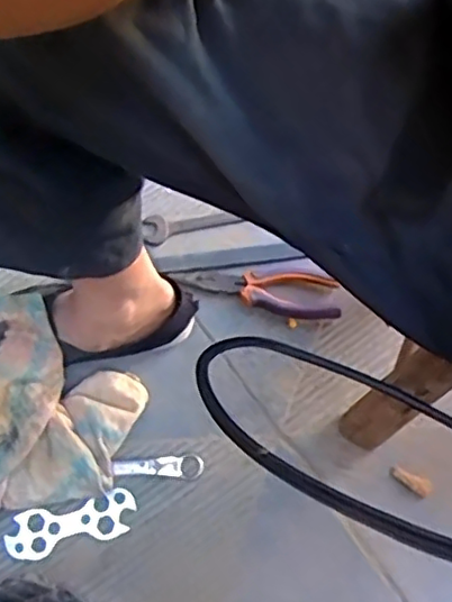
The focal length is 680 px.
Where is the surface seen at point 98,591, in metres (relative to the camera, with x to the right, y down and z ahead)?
(-0.120, 0.270, 0.647)

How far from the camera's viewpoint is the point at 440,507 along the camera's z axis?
0.69 metres

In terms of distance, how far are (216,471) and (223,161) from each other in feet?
1.39

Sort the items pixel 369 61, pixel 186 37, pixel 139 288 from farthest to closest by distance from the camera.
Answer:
1. pixel 139 288
2. pixel 369 61
3. pixel 186 37

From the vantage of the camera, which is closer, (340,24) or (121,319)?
(340,24)

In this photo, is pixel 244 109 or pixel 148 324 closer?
pixel 244 109

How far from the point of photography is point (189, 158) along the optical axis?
344mm

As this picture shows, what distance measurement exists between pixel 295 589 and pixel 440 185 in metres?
0.45

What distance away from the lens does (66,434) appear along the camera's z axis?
64.8 centimetres

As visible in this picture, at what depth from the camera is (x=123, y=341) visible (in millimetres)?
670

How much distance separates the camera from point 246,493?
2.268ft

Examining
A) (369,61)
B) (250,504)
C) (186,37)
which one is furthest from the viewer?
(250,504)

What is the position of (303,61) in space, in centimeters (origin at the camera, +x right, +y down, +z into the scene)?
(3.8, -11.9, 33.2)

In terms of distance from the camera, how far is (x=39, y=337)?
25.34 inches

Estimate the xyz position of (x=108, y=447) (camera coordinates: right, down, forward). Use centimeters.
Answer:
(-11.4, 14.2, 66.2)

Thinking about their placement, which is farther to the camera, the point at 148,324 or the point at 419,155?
the point at 148,324

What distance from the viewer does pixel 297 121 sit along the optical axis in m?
0.34

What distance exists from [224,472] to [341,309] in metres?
0.21

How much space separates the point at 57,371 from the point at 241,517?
0.23 meters

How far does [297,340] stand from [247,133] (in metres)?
0.42

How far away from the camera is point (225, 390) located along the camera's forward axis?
71.2 centimetres

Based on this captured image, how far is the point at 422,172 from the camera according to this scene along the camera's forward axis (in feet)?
1.20

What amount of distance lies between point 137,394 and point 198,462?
0.09m
